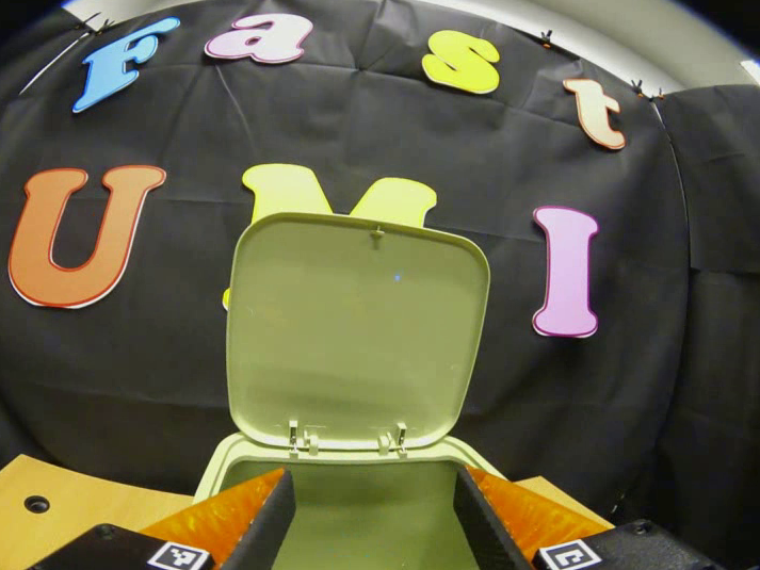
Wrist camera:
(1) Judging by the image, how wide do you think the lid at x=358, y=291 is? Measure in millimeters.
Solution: Approximately 179 millimeters
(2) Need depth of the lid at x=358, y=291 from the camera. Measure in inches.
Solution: Approximately 8.7 inches
